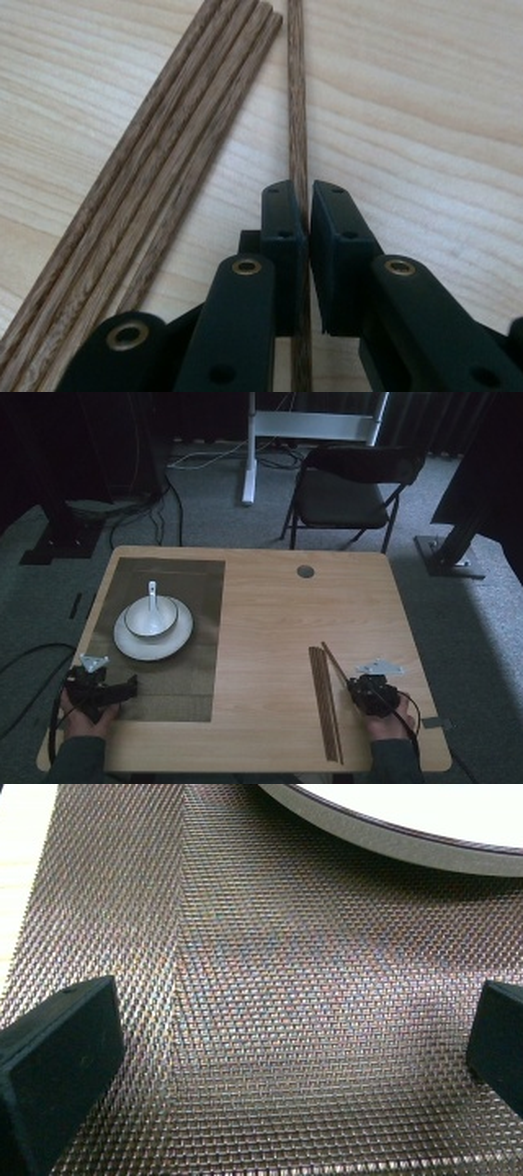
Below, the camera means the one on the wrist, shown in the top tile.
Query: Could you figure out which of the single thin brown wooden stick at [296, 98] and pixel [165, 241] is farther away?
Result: single thin brown wooden stick at [296, 98]
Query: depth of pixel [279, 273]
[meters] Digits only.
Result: 0.079
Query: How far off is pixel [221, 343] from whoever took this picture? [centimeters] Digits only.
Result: 5.4
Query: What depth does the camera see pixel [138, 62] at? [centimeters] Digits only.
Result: 15.4
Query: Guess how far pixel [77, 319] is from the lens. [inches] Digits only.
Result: 4.3
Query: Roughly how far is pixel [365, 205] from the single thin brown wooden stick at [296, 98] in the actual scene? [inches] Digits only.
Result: 2.0
